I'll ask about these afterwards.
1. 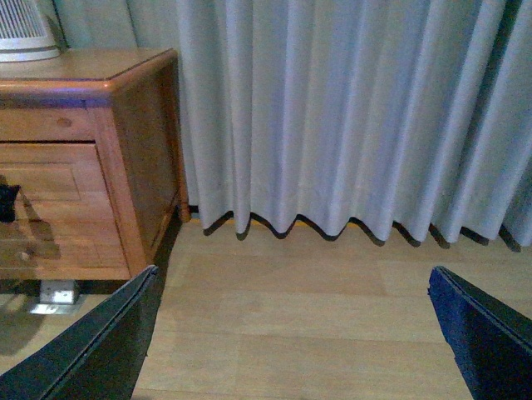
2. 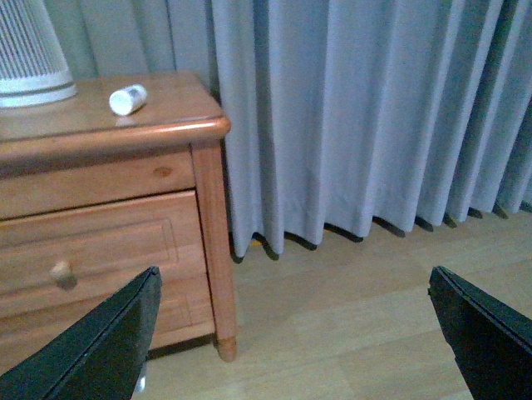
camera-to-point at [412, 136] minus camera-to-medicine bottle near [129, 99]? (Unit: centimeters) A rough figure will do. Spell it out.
forty-four centimetres

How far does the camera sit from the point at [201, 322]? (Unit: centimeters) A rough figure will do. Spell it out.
sixty centimetres

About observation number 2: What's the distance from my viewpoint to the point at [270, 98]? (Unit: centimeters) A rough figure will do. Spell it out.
seventy-four centimetres

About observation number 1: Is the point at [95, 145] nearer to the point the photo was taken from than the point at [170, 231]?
yes

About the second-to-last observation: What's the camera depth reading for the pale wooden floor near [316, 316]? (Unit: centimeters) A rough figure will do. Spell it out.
seventy-five centimetres

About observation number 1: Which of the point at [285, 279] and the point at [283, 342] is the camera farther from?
the point at [285, 279]

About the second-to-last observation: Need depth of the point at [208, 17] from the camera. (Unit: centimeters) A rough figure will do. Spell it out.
seventy-three centimetres

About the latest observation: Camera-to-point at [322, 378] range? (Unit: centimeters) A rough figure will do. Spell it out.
sixty-six centimetres

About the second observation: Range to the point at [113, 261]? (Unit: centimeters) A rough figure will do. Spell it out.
forty-seven centimetres

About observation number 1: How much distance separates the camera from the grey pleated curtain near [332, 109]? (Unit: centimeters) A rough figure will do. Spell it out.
eighty-one centimetres

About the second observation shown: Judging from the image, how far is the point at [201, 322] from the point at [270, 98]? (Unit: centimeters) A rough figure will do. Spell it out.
forty-nine centimetres

